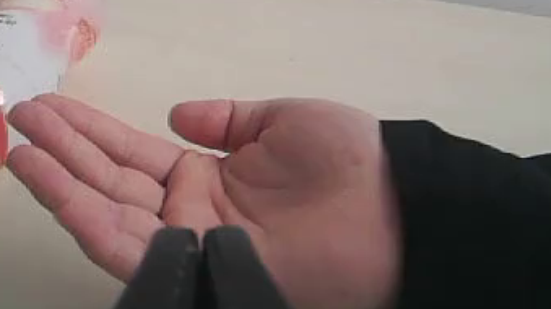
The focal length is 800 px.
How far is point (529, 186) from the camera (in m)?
0.248
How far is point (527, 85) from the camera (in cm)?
57.9
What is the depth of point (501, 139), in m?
0.515
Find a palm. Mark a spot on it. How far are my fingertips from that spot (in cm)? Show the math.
Where the fingertips would meet: at (205, 289), depth ~ 12.0 cm
Palm: at (301, 179), depth ~ 26.3 cm
Forward = object depth - fingertip depth = 26.3 - 12.0 = 14.3 cm
Right of the fingertips ~ 3.3 cm
Down from the fingertips ~ 0.4 cm
Straight-line distance = sqrt(forward**2 + right**2 + down**2) = sqrt(14.3**2 + 3.3**2 + 0.4**2) = 14.7 cm
